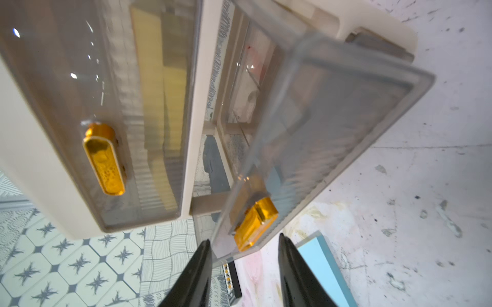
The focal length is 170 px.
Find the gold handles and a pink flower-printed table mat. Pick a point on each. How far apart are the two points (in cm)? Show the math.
Gold handles: pixel (105, 159), depth ≈ 10.7 cm
Pink flower-printed table mat: pixel (399, 186), depth ≈ 14.2 cm
Difference in the image plane ≈ 21.6 cm
Depth difference = 14.2 - 10.7 = 3.5 cm
Straight-line distance = sqrt(difference in the image plane^2 + depth difference^2) = sqrt(21.6^2 + 3.5^2) = 21.9 cm
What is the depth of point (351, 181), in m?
0.18
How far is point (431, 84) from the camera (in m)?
0.12
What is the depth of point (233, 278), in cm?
46.3
